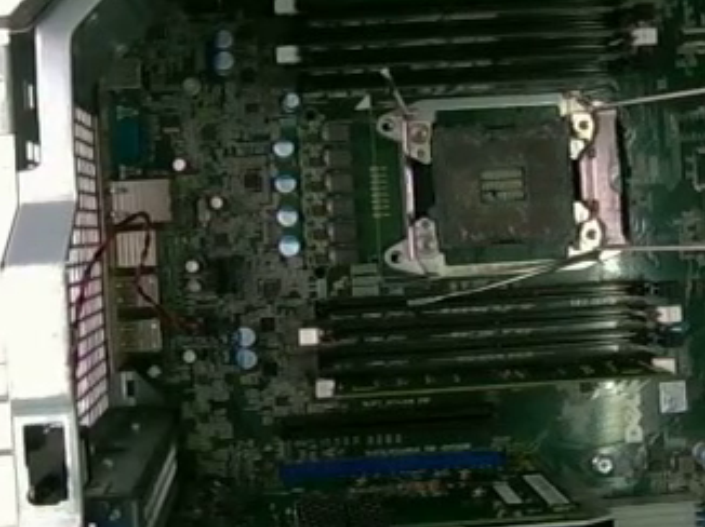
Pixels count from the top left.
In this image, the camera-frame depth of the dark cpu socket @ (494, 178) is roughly 0.366 m.
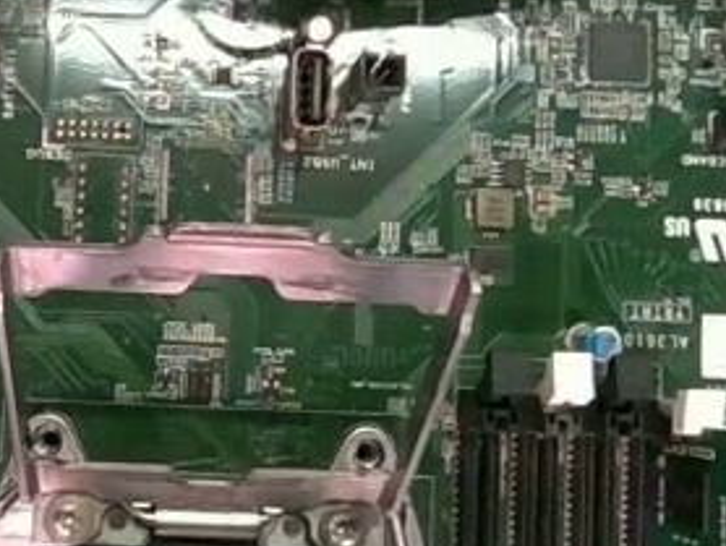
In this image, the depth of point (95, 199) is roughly 0.178 m.
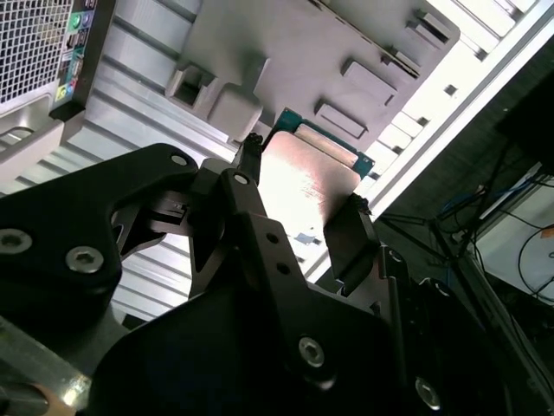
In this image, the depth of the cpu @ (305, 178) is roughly 0.144 m.
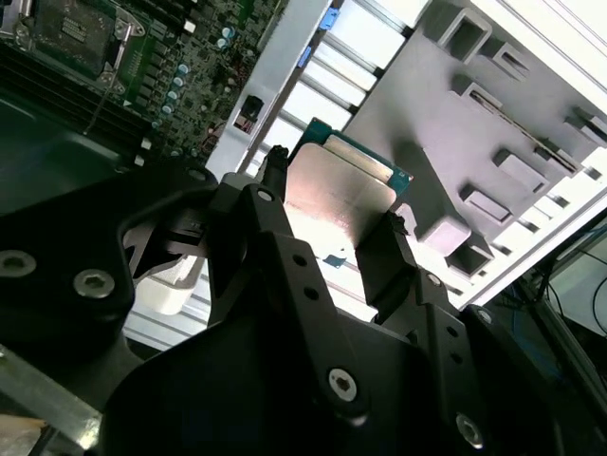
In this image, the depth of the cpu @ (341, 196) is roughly 0.144 m.
